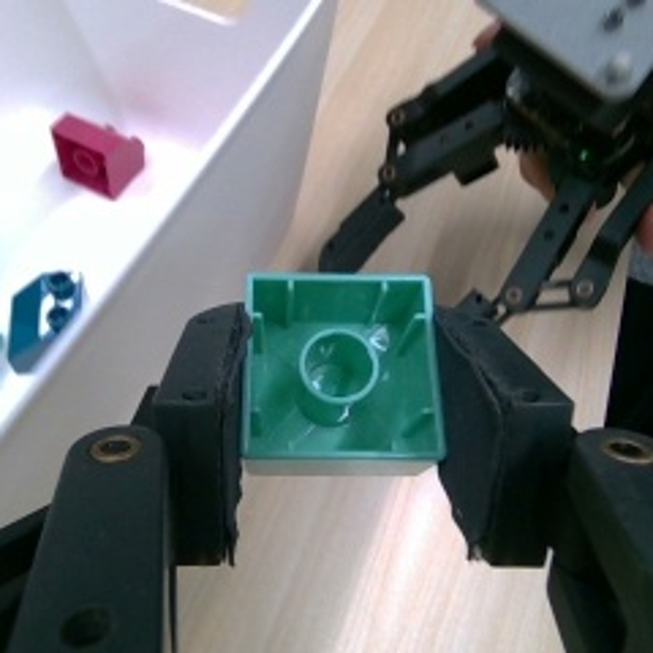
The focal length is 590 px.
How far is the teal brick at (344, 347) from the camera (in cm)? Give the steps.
Actual size ~ 3.5 cm
Endpoints: (342, 471), (346, 275)
Size in the image = sqrt((346 - 342)**2 + (471 - 275)**2) = 196 px
Distance = focal length * actual size / size in the image = 590 * 3.5 / 196 = 10.5 cm
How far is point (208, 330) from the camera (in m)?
0.096
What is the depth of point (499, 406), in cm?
7.4
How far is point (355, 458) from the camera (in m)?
0.093
